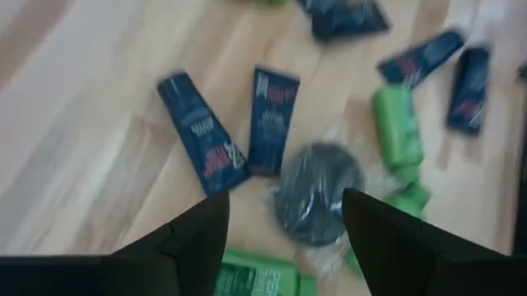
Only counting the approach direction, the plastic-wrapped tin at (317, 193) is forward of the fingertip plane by 10.6 cm.
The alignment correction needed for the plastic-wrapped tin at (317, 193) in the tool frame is 3.4 cm right and 5.7 cm down.
